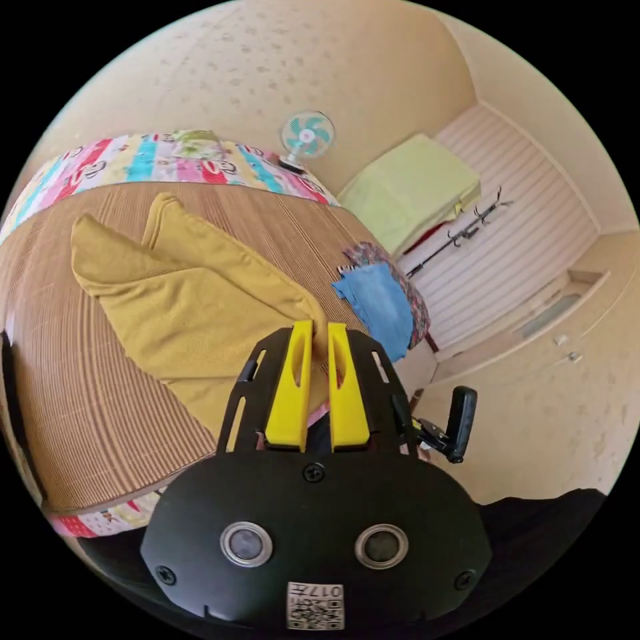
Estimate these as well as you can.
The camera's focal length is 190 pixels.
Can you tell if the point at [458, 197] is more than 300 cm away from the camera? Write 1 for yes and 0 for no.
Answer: 0
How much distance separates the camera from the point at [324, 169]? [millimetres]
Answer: Maybe 1400 mm.
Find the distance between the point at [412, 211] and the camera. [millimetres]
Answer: Roughly 1480 mm.
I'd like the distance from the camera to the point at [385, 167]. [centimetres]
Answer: It's roughly 145.6 cm from the lens.
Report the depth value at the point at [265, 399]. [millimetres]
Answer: 73 mm.
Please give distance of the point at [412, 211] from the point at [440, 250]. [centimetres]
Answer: Around 55.1 cm.
